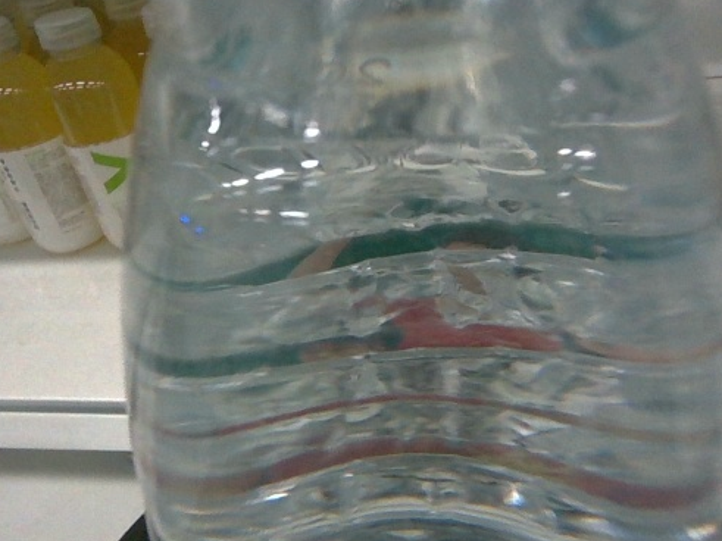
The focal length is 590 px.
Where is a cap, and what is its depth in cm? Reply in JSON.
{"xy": [63, 30], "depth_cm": 38.7}
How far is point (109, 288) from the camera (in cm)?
44.2
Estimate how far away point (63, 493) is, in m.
0.642
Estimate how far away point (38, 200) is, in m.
0.448
